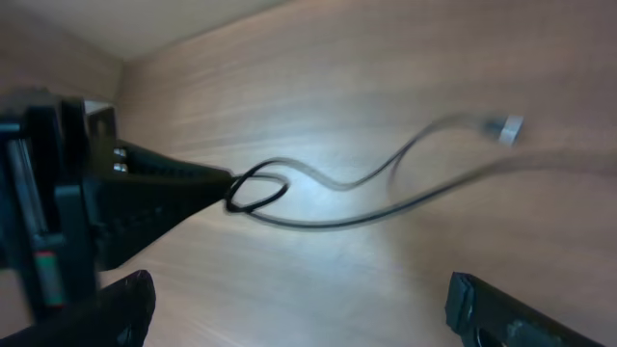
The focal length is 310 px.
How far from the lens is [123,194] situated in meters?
0.14

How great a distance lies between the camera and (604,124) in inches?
9.95

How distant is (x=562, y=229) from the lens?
25.3 cm

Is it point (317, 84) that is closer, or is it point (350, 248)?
point (350, 248)

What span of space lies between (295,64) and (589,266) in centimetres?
40.5

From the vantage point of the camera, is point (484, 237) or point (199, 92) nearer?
point (484, 237)

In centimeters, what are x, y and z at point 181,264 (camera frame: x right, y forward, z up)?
(-20.6, 51.8, -15.2)

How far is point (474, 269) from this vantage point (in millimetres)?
282

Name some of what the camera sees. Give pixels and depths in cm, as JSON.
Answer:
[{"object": "blurred plug", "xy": [509, 128], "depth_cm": 29.1}]

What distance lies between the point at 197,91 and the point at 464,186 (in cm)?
50.9

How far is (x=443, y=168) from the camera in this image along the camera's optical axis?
1.039ft

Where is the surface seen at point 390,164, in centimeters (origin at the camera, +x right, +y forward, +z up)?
(9.6, 35.0, 1.0)

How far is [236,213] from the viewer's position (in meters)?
0.47

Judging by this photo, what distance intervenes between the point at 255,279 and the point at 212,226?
123 mm

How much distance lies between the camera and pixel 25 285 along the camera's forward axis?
0.439 ft

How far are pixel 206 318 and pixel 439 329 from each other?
1.069ft

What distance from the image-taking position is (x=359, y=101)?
0.39 metres

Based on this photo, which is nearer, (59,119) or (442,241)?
(59,119)
